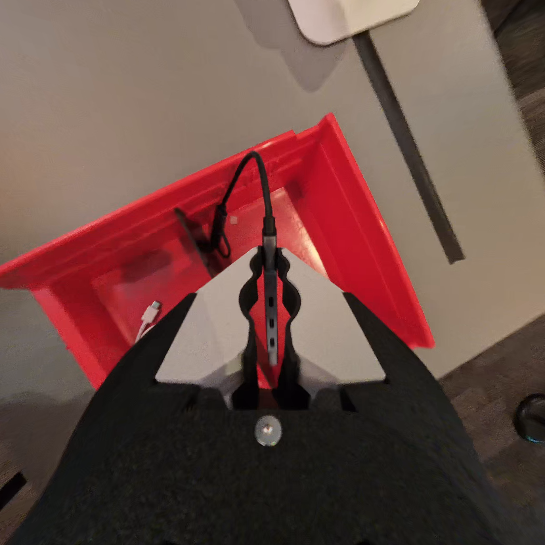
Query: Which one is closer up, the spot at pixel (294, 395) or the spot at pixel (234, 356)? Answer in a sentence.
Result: Between the spot at pixel (234, 356) and the spot at pixel (294, 395), the nearer to the camera turns out to be the spot at pixel (234, 356).
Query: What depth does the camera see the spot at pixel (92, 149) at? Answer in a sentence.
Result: The camera sees the spot at pixel (92, 149) at a depth of 249 millimeters.
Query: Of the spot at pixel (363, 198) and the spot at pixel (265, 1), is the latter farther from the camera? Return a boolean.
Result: True
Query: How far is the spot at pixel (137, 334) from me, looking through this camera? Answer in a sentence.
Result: The spot at pixel (137, 334) has a depth from the camera of 263 millimeters.
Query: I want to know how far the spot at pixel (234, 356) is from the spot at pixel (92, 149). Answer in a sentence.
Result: As the crow flies, the spot at pixel (234, 356) to the spot at pixel (92, 149) is 302 millimeters.
